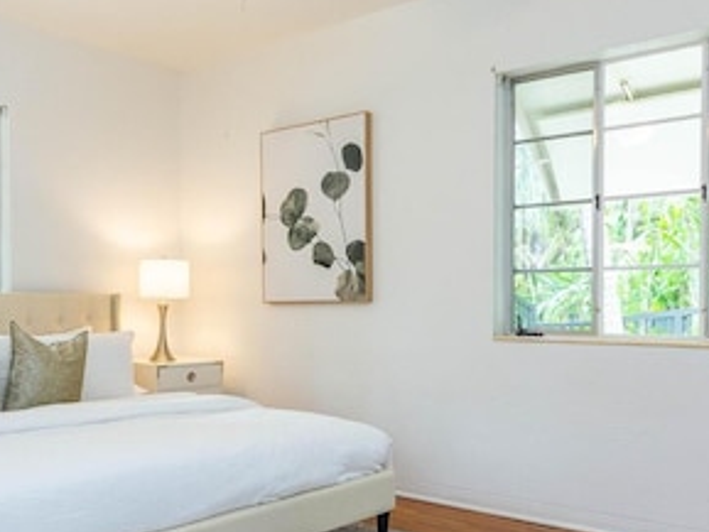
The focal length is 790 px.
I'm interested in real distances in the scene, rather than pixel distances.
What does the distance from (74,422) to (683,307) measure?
265cm

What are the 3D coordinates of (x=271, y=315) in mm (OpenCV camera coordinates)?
(-533, 312, 4875)

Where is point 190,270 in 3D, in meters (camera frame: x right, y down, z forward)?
(-1.12, 0.04, 5.24)

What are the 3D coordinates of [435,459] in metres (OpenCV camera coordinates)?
(0.41, 1.03, 4.19)

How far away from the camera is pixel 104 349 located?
3796 millimetres

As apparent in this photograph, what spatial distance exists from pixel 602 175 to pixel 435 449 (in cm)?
161

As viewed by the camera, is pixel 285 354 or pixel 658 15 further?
pixel 285 354

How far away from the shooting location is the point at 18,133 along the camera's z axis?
440 cm

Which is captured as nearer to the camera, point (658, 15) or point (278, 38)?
point (658, 15)

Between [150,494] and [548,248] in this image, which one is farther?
[548,248]

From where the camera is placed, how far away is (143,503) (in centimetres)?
235

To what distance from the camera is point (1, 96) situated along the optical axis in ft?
14.2

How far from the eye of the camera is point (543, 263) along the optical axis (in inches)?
159

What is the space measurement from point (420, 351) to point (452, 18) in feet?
5.69

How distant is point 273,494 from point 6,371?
1.41 m

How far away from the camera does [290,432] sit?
3.02 meters

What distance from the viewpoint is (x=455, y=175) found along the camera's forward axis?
13.7 feet

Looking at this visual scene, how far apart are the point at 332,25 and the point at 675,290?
2364 mm

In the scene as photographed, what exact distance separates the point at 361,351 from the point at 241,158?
1.51 meters

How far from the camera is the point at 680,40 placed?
364 centimetres

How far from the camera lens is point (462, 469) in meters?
4.09

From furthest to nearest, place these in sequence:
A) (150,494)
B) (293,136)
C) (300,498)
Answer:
(293,136) → (300,498) → (150,494)

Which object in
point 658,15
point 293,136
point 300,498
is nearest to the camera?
point 300,498
